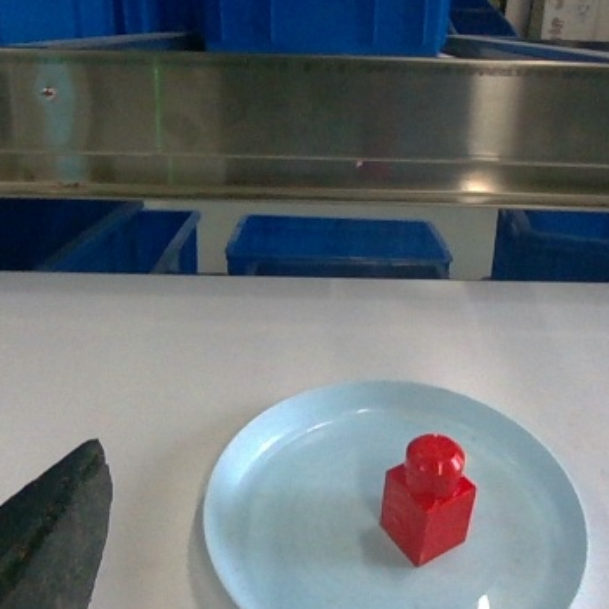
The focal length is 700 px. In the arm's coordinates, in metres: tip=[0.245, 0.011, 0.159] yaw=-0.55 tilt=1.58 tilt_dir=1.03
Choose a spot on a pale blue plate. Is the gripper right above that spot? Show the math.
Pale blue plate: pixel (301, 552)
Spot straight below the gripper: below the picture
Offset right in the picture ≈ -0.024 m
Offset up in the picture ≈ 0.151 m
Picture right, in the arm's axes = (cos(yaw), sin(yaw)) = (cos(-0.55), sin(-0.55)) = (0.853, -0.523)
Picture up, in the arm's axes = (-sin(yaw), cos(yaw)) = (0.523, 0.853)
Move = offset right · picture right + offset up · picture up = -0.024 · (0.853, -0.523) + 0.151 · (0.523, 0.853) = (0.059, 0.141) m
New position = tip + move = (0.245, 0.011) + (0.059, 0.141) = (0.304, 0.152) m
Length of the move = √(0.059² + 0.141²) = 0.153 m
Lined up (within 0.02 m)? 0.153 ≥ 0.02, so no
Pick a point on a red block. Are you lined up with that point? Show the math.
Red block: pixel (429, 497)
Spot straight below the gripper: below the picture
Offset right in the picture ≈ 0.032 m
Offset up in the picture ≈ 0.149 m
Picture right, in the arm's axes = (cos(yaw), sin(yaw)) = (cos(-0.55), sin(-0.55)) = (0.853, -0.523)
Picture up, in the arm's axes = (-sin(yaw), cos(yaw)) = (0.523, 0.853)
Move = offset right · picture right + offset up · picture up = 0.032 · (0.853, -0.523) + 0.149 · (0.523, 0.853) = (0.105, 0.110) m
New position = tip + move = (0.245, 0.011) + (0.105, 0.110) = (0.350, 0.121) m
Length of the move = √(0.105² + 0.110²) = 0.152 m
Lined up (within 0.02 m)? 0.152 ≥ 0.02, so no
